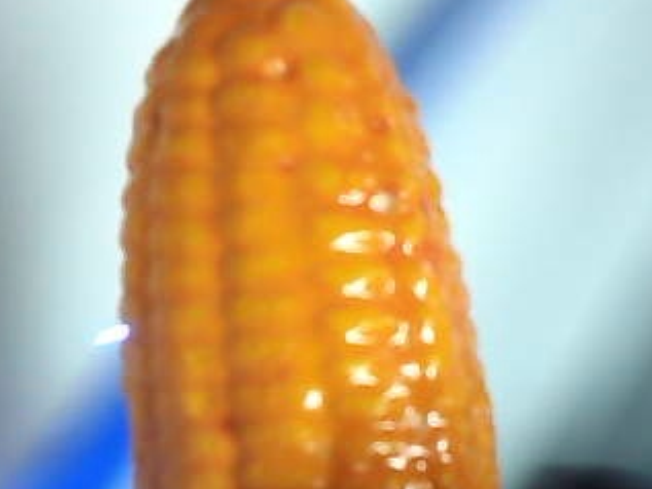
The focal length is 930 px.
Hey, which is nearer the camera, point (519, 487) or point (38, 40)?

point (38, 40)

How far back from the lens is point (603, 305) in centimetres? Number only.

31.6

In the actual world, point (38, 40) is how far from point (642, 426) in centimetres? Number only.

23.7

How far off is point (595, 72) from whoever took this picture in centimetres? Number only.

31.5

